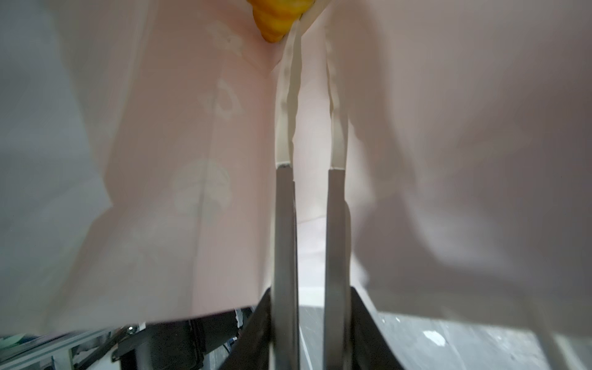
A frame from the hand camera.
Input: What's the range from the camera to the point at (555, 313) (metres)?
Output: Roughly 0.103 m.
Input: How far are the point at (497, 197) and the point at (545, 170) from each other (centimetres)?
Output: Roughly 2.2 cm.
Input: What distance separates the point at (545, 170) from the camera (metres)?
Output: Roughly 0.099 m.
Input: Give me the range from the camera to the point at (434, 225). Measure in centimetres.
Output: Roughly 13.9 cm.
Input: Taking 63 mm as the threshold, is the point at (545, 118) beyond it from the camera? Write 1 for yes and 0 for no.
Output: 1
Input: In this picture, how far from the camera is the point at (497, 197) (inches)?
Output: Roughly 4.5 in.
